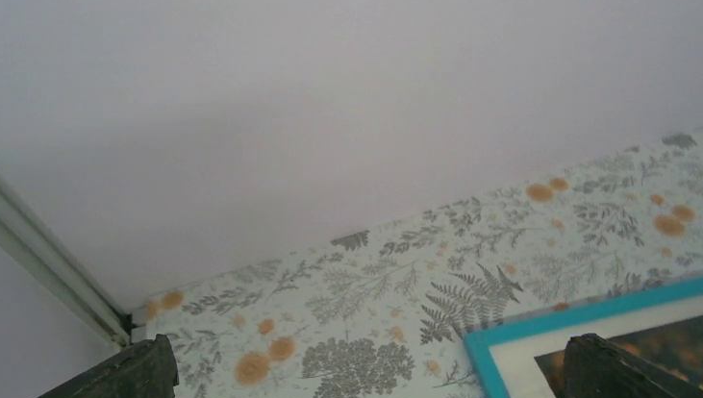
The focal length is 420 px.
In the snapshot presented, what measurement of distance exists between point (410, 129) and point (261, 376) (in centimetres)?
34.6

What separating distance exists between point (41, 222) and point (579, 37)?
653 mm

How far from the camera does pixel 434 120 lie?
0.527 m

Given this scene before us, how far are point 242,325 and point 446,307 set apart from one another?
26.1 cm

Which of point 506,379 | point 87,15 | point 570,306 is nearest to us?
point 87,15

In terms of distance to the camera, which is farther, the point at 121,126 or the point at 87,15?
the point at 121,126

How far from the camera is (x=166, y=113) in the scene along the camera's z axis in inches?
16.01

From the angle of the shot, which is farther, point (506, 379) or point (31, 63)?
point (506, 379)

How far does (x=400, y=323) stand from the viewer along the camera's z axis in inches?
20.21

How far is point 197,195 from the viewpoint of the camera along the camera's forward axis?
0.485 metres

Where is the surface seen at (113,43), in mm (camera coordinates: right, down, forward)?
(-201, -131, 356)

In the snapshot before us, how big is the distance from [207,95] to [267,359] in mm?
307

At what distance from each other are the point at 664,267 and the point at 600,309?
0.133 meters

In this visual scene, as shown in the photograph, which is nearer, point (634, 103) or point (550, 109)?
point (550, 109)

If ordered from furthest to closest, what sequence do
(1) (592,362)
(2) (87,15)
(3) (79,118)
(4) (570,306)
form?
(4) (570,306), (3) (79,118), (2) (87,15), (1) (592,362)

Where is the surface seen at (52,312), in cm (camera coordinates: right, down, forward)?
(-31.3, 11.9, 43.4)

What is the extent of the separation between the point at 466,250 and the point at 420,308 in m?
0.116

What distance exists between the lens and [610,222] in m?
0.600

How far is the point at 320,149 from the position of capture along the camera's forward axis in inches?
19.66

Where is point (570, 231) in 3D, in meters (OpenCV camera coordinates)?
(0.319, 0.047, 0.596)

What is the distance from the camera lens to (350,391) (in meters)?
0.458

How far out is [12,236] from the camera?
401 millimetres

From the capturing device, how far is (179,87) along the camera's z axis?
15.55 inches
